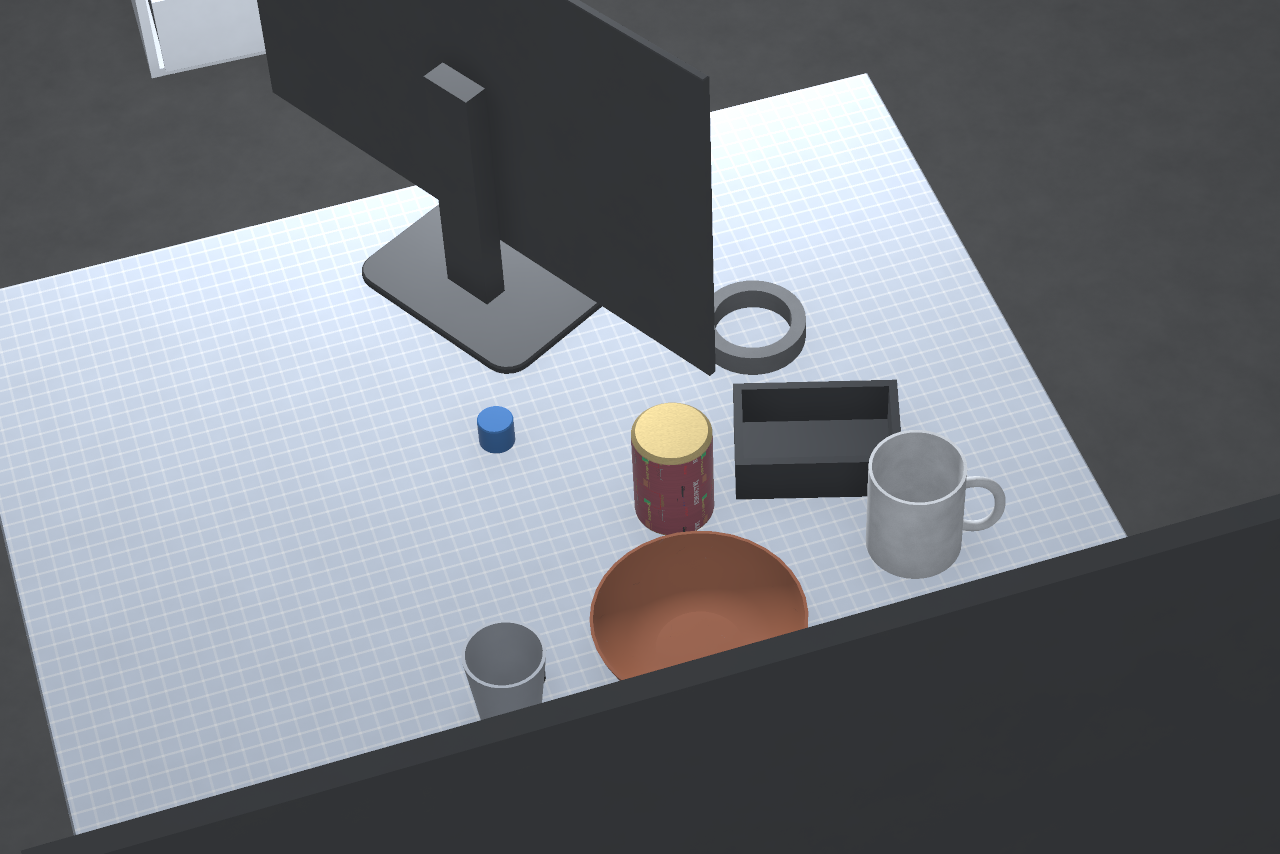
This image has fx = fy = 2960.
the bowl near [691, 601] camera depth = 8.8 ft
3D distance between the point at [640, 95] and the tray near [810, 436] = 1.4 ft
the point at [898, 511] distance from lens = 8.6 ft
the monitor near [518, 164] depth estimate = 9.1 ft
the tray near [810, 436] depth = 9.2 ft
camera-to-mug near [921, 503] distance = 8.6 ft
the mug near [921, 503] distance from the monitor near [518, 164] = 1.7 ft
